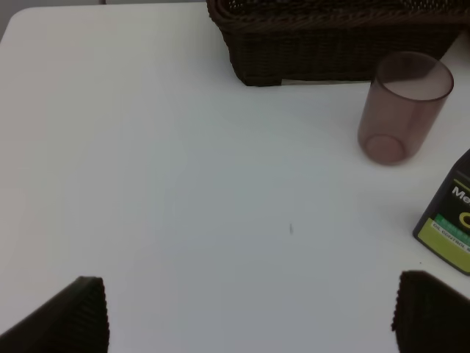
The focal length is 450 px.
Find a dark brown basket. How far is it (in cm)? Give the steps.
Location: (330, 44)
Opposite edges: (225, 43), (452, 43)
Size in pixels = 452 − 225 = 227 px
True size ≈ 25.2 cm
Depth = focal length × true size ÷ size in pixels = 450 × 25.2 ÷ 227 = 50.0 cm
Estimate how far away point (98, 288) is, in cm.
10.8
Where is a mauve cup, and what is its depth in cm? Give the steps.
Location: (403, 107)
Opposite edges: (370, 158), (427, 55)
Size in pixels = √((427 − 370)² + (158 − 55)²) = 118 px
True size ≈ 11.6 cm
Depth = focal length × true size ÷ size in pixels = 450 × 11.6 ÷ 118 = 44.2 cm
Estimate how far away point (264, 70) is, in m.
0.543
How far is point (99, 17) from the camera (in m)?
0.671
